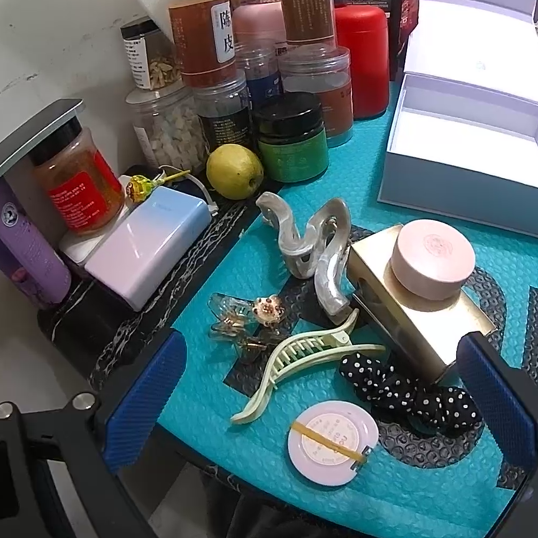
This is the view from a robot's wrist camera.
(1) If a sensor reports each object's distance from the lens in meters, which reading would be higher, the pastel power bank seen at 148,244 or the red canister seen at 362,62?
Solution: The red canister.
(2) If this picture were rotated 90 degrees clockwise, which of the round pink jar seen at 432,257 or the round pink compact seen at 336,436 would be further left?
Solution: The round pink compact.
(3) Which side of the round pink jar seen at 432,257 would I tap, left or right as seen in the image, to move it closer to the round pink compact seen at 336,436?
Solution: Right.
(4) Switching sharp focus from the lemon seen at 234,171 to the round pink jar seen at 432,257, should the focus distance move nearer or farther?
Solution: Nearer.
